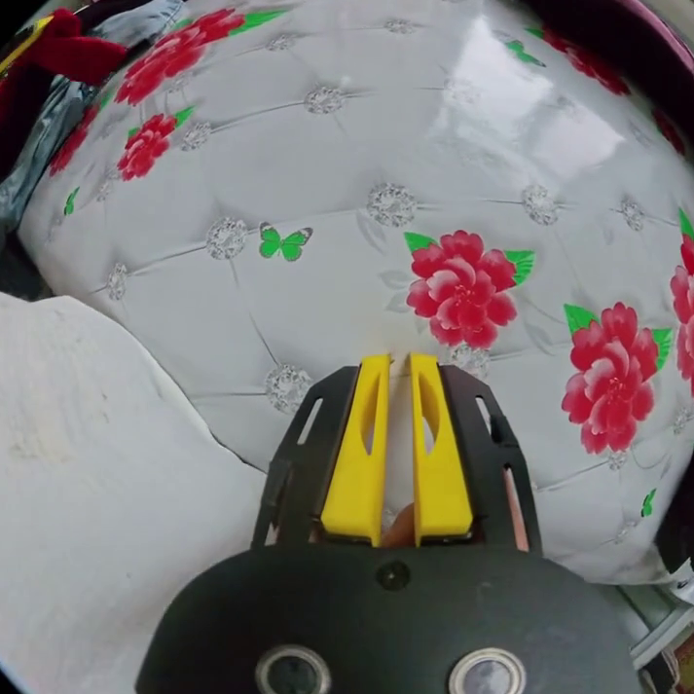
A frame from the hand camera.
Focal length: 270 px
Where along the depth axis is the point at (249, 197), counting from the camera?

Around 21.0 cm.

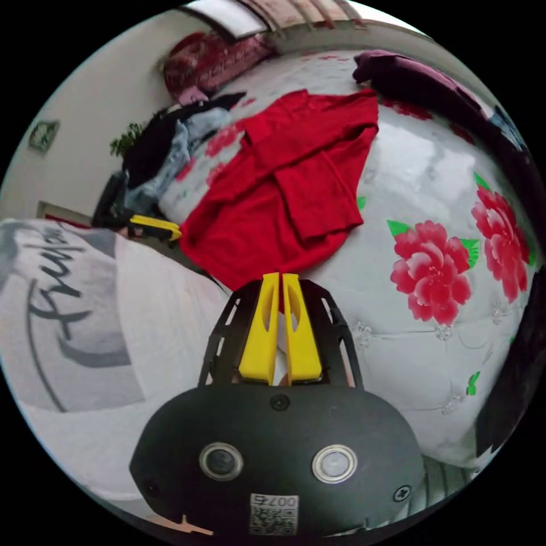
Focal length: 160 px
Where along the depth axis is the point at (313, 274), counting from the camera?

Around 24.3 cm.

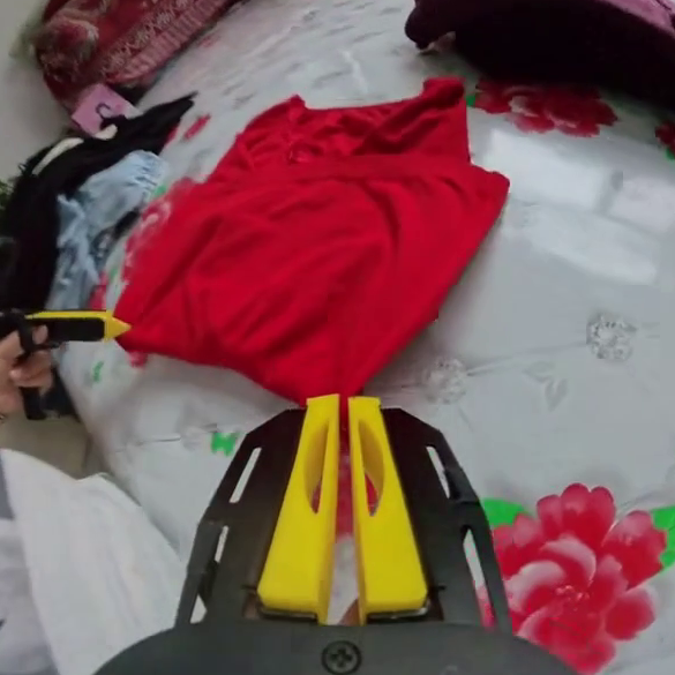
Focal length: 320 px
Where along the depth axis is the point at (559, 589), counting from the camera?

Around 15.0 cm.

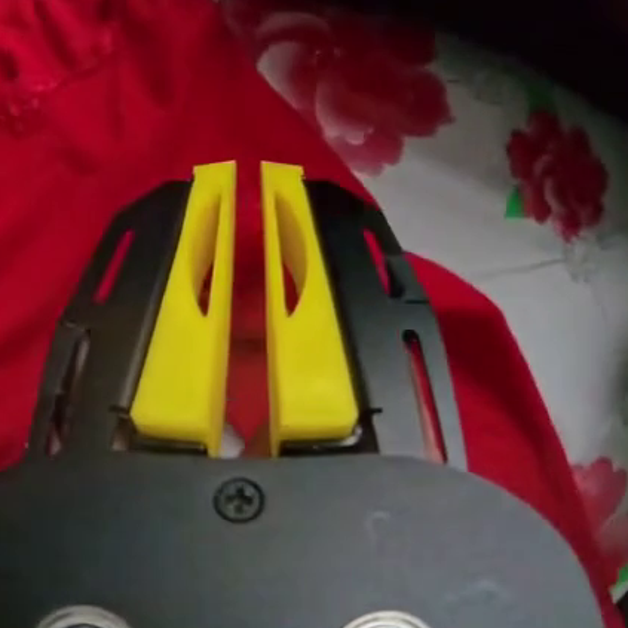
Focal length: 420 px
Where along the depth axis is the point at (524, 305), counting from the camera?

Around 26.3 cm.

